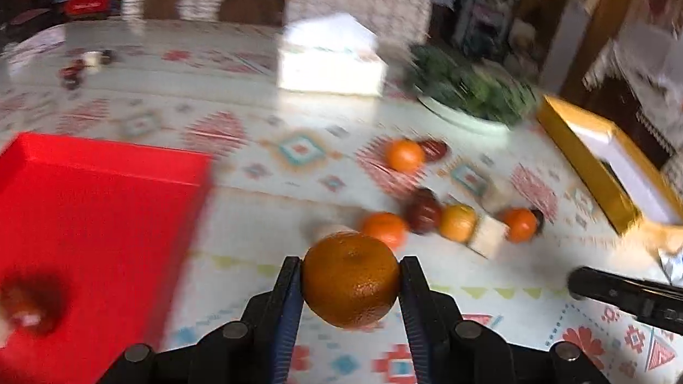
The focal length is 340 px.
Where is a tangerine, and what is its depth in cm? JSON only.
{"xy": [352, 291], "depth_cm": 10.2}
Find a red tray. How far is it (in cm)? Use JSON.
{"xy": [81, 226], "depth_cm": 19.9}
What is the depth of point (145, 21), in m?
0.61
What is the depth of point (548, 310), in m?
0.23
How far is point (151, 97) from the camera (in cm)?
36.2
